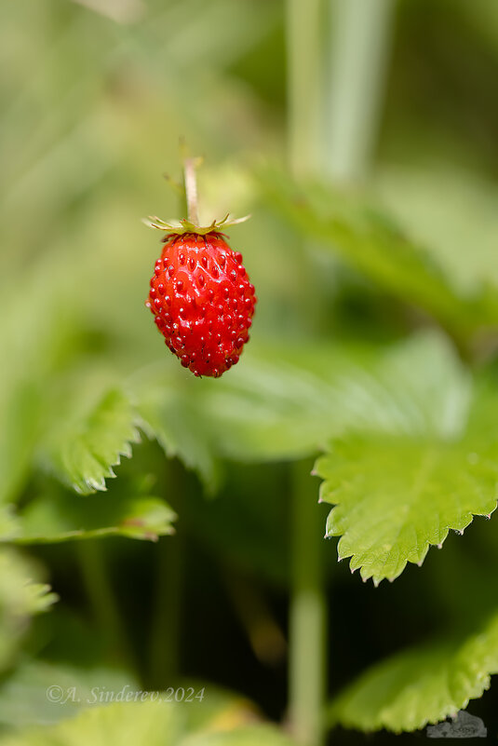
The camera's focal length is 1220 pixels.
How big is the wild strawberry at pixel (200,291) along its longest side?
Approx. 0.9 in
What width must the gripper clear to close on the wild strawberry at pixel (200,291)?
Approx. 0.4 in
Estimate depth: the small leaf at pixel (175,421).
Approx. 5.5 in
